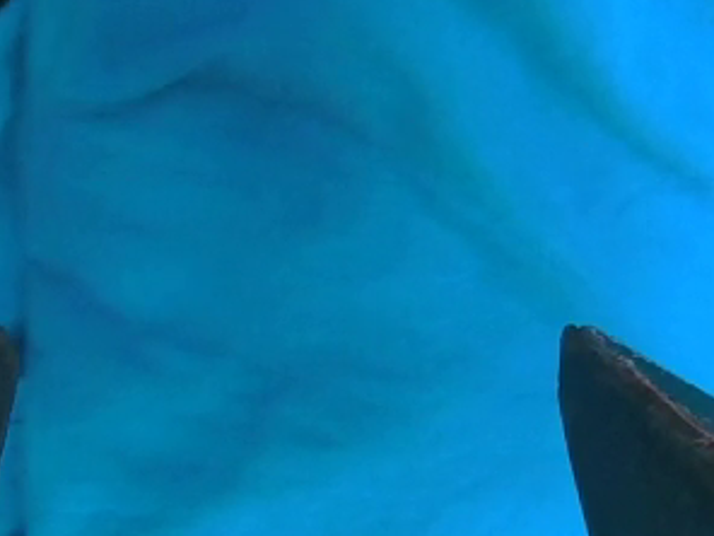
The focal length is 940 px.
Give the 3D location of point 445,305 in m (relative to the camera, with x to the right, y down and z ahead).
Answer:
(0.019, 0.008, 0.203)

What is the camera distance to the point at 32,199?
0.17m

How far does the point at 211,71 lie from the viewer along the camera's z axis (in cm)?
16.8

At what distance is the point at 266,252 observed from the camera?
0.621ft

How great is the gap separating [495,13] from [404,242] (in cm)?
5.0

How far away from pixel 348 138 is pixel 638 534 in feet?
0.31

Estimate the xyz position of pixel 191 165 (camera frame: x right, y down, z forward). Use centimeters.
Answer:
(-3.1, -2.0, 17.7)

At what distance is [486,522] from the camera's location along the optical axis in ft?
0.78

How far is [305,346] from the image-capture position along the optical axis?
0.20 metres

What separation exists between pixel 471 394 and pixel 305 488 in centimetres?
4.3

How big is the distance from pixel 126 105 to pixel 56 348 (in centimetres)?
5.0

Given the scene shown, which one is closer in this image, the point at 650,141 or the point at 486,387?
the point at 650,141

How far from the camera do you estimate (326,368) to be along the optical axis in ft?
0.66

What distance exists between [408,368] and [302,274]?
0.03 meters

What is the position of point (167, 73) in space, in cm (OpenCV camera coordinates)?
(-3.4, -3.5, 16.5)

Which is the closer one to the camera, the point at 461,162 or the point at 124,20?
the point at 124,20

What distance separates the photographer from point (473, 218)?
0.641 ft

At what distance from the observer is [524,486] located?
0.775ft

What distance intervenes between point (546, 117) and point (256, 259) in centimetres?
6.5

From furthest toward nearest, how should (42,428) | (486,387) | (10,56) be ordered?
(486,387), (42,428), (10,56)

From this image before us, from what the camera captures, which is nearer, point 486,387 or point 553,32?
point 553,32

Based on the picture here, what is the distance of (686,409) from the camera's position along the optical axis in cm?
10.7

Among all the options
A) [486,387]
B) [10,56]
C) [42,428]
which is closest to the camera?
[10,56]
